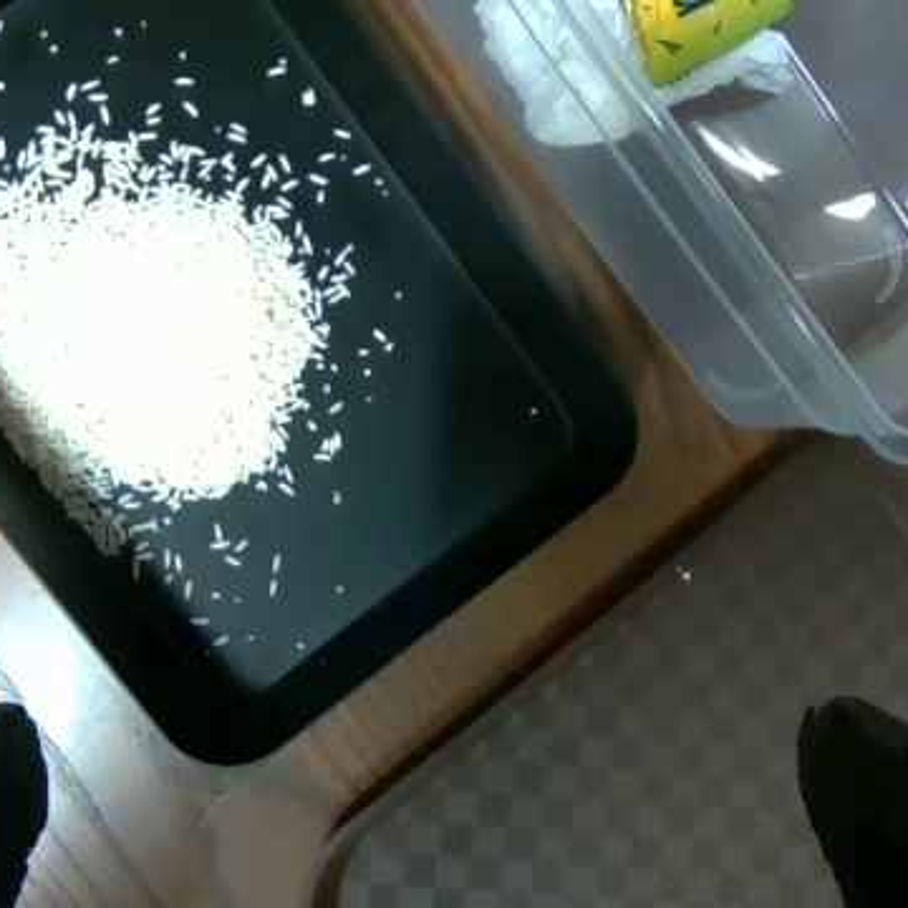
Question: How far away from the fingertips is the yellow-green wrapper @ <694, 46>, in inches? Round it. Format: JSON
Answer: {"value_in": 10}

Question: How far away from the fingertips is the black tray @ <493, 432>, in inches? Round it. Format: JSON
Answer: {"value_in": 9}

